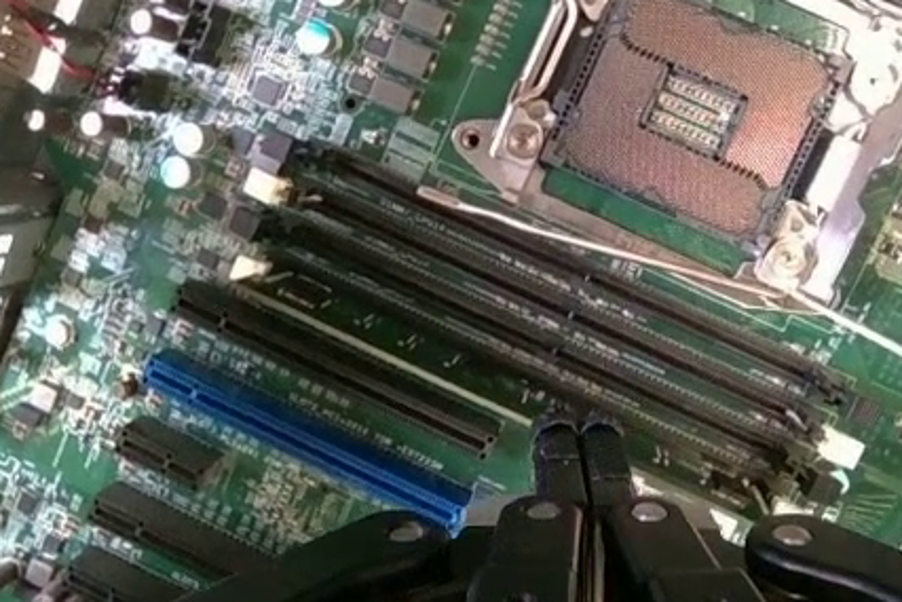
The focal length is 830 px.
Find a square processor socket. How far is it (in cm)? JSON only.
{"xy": [693, 110], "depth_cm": 20.4}
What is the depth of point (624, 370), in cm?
20.7
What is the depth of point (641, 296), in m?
0.203
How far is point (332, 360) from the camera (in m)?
0.208
